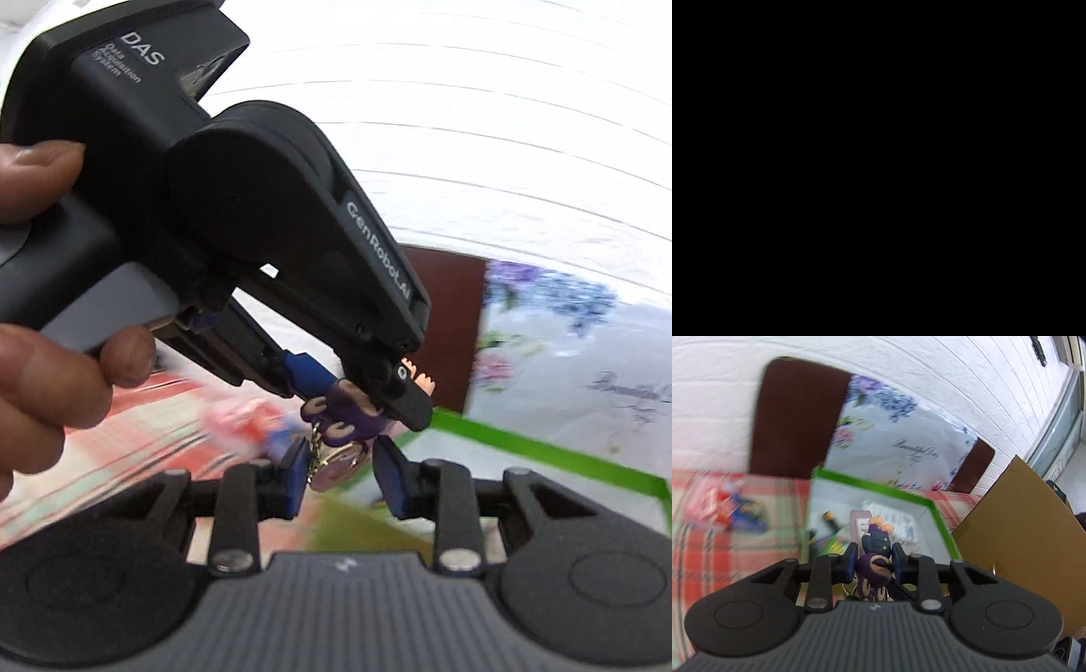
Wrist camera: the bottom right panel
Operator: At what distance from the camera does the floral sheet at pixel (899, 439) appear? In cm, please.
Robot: 44.9 cm
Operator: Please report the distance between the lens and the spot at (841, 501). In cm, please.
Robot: 36.8 cm
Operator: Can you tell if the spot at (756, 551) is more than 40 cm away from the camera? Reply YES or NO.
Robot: NO
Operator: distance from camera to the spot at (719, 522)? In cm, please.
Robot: 19.9 cm
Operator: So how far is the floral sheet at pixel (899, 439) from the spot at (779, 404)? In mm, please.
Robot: 287 mm
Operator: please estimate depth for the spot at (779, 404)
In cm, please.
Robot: 28.7 cm
